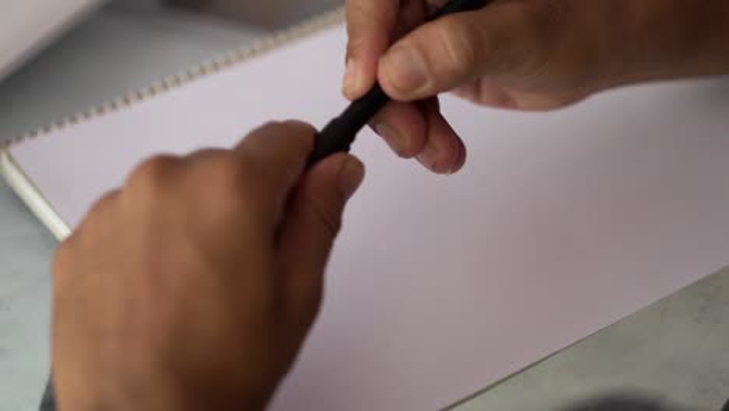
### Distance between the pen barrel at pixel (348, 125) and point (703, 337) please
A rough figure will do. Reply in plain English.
The estimated distance from point (703, 337) to the pen barrel at pixel (348, 125) is 179 millimeters.

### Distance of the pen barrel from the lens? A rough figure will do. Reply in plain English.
From where the picture was taken, the pen barrel is about 474 millimeters away.

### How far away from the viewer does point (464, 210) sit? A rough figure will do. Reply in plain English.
The camera's distance to point (464, 210) comes out to 549 millimeters.

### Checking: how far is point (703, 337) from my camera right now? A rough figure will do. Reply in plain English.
Relative to the camera, point (703, 337) sits at a depth of 520 millimeters.

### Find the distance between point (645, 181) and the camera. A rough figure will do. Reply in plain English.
The camera is separated from point (645, 181) by 565 millimeters.

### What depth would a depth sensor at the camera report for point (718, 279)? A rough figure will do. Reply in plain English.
The photo places point (718, 279) at a depth of 531 millimeters.

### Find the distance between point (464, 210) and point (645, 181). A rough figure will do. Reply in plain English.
Point (645, 181) lies at a distance from point (464, 210) of about 87 millimeters.

